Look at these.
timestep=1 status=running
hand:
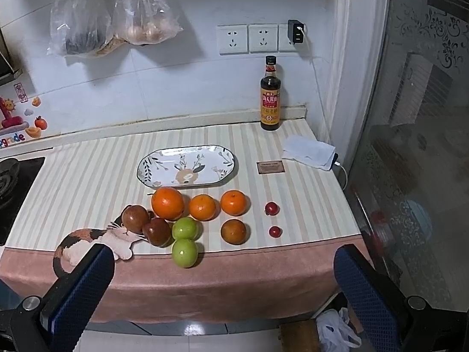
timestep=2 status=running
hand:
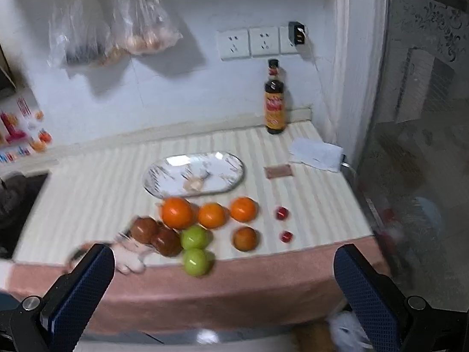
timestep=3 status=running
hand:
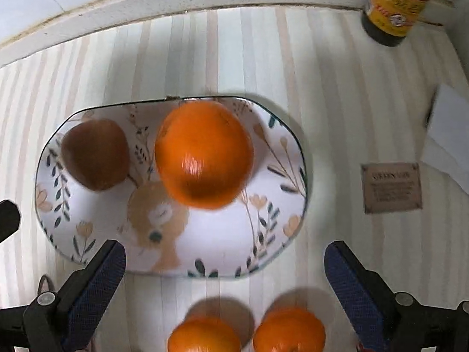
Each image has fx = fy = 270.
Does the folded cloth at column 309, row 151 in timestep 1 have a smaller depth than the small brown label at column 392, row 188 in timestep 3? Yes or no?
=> no
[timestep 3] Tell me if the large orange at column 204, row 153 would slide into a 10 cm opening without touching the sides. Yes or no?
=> yes
